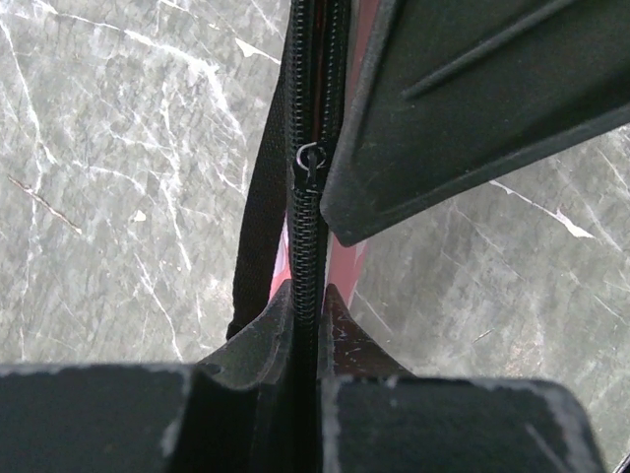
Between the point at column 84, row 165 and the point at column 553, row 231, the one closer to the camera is the point at column 553, row 231.
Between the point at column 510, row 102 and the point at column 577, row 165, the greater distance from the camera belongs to the point at column 577, row 165.
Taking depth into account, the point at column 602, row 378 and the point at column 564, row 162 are 6.3 inches apart.
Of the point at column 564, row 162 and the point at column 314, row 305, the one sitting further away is the point at column 564, row 162.
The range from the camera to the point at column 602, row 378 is 11.8 inches.
